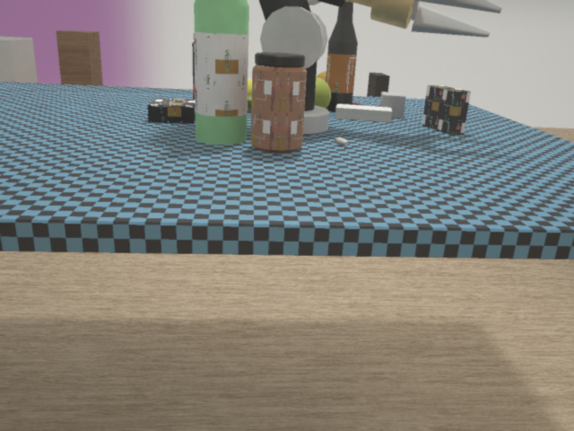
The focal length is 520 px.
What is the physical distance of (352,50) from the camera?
103.2cm

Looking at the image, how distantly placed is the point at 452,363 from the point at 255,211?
4.123ft

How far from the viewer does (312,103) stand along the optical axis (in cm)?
84.9

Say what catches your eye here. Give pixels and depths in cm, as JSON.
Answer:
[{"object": "cube", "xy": [394, 103], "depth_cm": 102.2}, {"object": "box", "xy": [446, 109], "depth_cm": 89.7}, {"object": "block", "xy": [363, 113], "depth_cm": 98.4}, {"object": "jar", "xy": [278, 101], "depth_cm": 67.5}]

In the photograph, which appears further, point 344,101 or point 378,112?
point 344,101

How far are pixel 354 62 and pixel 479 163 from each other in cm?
43.6

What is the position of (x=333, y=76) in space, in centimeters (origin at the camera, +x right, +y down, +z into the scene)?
(9.4, -28.2, 104.9)

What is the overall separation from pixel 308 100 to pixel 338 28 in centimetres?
27.3

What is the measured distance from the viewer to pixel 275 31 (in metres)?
0.779

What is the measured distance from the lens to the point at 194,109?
2.867ft

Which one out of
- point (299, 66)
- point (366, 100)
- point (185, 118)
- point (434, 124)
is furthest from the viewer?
point (366, 100)

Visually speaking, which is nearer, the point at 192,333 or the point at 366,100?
the point at 366,100

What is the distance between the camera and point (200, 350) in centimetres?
153.6

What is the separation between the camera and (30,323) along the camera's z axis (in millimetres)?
1626

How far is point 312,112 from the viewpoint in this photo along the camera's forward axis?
2.722ft

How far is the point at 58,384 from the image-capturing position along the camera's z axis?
1365mm

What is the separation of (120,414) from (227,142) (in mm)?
863

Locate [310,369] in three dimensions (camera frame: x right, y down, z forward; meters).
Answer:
(0.068, 0.440, 1.477)
